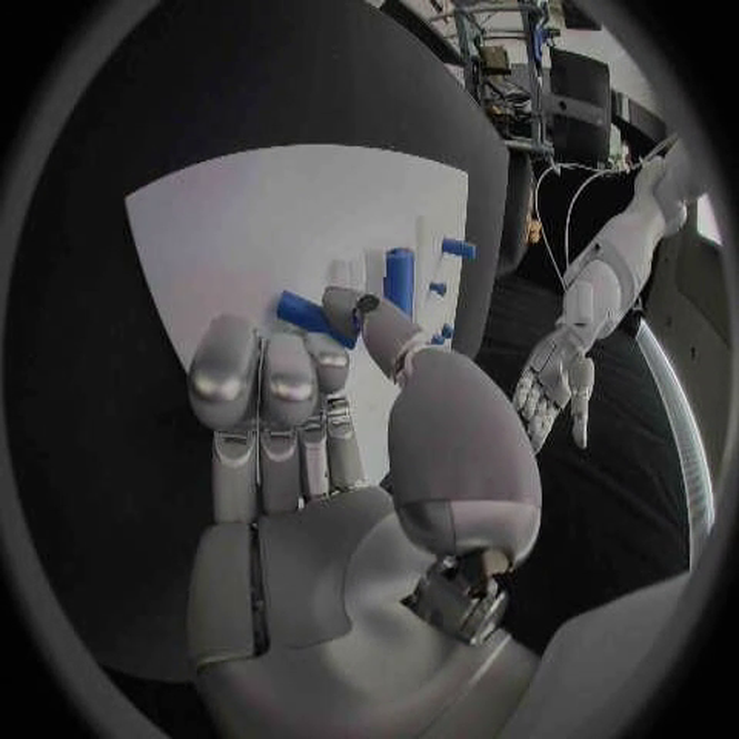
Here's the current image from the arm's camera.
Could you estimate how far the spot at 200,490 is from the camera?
Around 4.6 in.
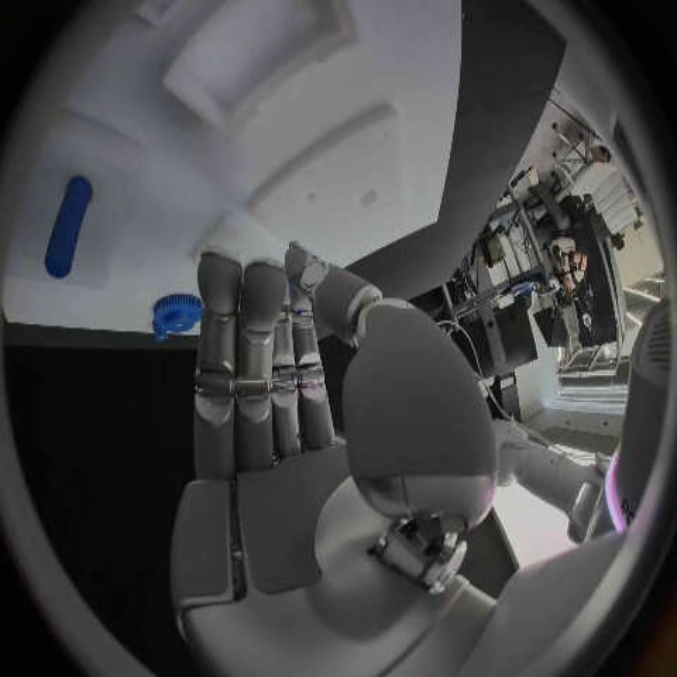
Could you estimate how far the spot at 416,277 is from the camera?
Around 16.9 in.
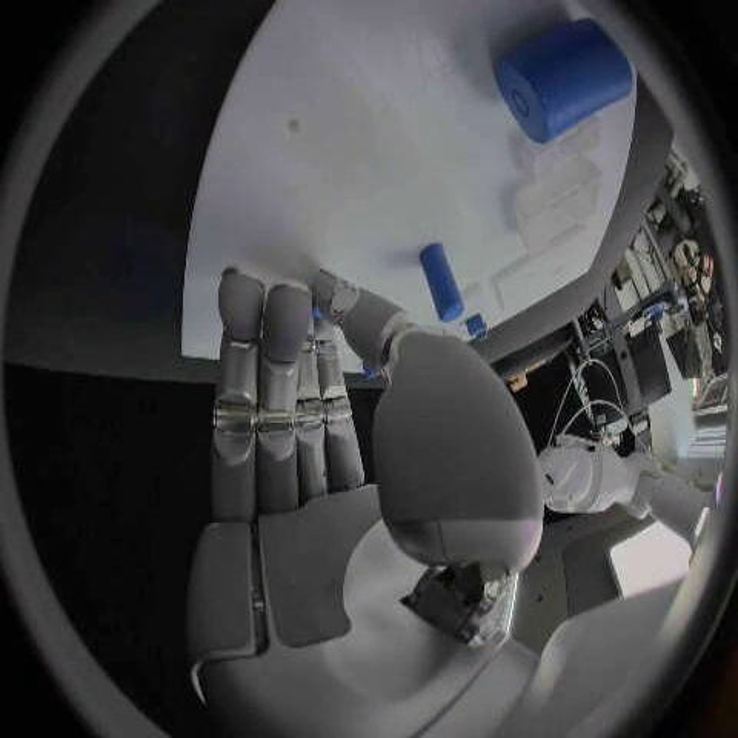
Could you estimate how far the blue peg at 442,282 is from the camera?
Around 4.3 in.
